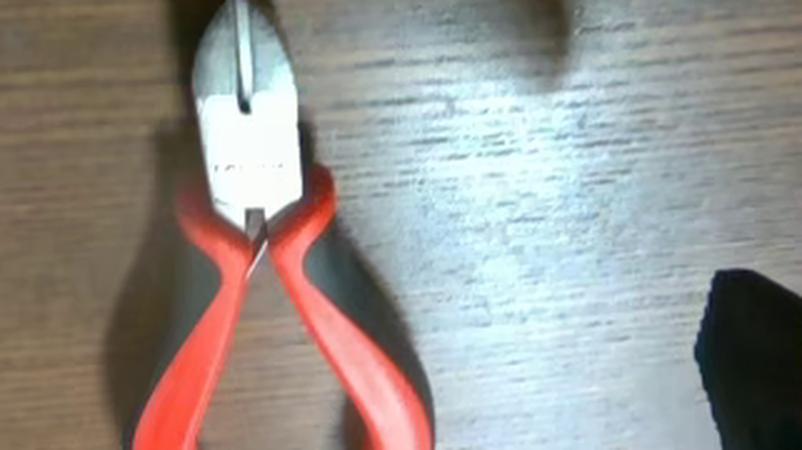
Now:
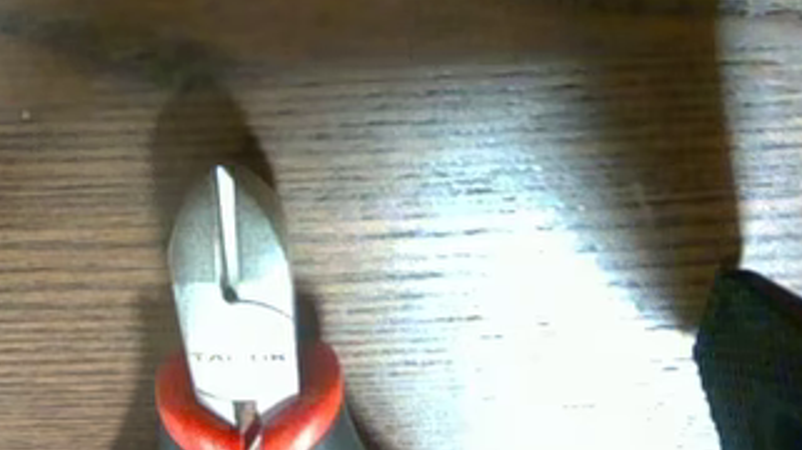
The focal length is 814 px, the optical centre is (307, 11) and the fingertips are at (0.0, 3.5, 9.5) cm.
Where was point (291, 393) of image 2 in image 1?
[294, 198]
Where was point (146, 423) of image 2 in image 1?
[157, 252]
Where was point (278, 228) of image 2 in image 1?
[286, 48]
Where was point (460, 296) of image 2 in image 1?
[431, 120]
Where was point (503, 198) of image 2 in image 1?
[466, 28]
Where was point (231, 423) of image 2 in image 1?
[242, 230]
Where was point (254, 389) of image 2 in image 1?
[263, 196]
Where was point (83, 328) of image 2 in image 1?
[105, 163]
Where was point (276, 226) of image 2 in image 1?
[284, 45]
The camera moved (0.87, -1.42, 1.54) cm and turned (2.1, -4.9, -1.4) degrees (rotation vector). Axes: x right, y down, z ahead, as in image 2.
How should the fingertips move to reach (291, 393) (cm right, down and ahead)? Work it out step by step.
In image 1: (294, 198)
Lens distortion: small
Corrected for the turn = (294, 198) rotated by (-2.1, 4.9, 1.4) degrees = (359, 231)
Disparity in y = 231 - 393 = -162 px
Pixels from centre = 231 - 11 = 220 px
Depth = (focal length · move down - pixels from centre · move ahead) / disparity = (814 · (-1.42) - 220 · 1.54) / (-162) = (-1155.88 - 338.8) / (-162) = -1494.68 / (-162) = 9.2 cm
Right of the camera = (x - centre x) · depth / focal length = (291 - 307) · 9.2 / 814 = -0.2 cm
Down from the camera = (y - centre y) · depth / focal length = (393 - 11) · 9.2 / 814 = 4.3 cm
From the fingertips = (right, down, depth) - fingertips = (-0.2, 4.3, 9.2) - (0.0, 3.5, 9.5) = (-0.2, 0.8, -0.3) cm
If I closed now, would that point be between the fingertips? yes
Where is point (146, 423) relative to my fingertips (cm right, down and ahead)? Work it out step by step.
In image 1: (157, 252)
Lens distortion: small
Corrected for the turn = (157, 252) rotated by (-2.1, 4.9, 1.4) degrees = (221, 279)
Disparity in y = 279 - 423 = -144 px
Pixels from centre = 279 - 11 = 268 px
Depth = (focal length · move down - pixels from centre · move ahead) / disparity = (814 · (-1.42) - 268 · 1.54) / (-144) = (-1155.88 - 412.72) / (-144) = -1568.6 / (-144) = 10.9 cm
Right of the camera = (x - centre x) · depth / focal length = (146 - 307) · 10.9 / 814 = -2.2 cm
Down from the camera = (y - centre y) · depth / focal length = (423 - 11) · 10.9 / 814 = 5.5 cm
From the fingertips = (right, down, depth) - fingertips = (-2.2, 5.5, 10.9) - (0.0, 3.5, 9.5) = (-2.2, 2.0, 1.4) cm
If I closed now, would that point be between the fingertips? no
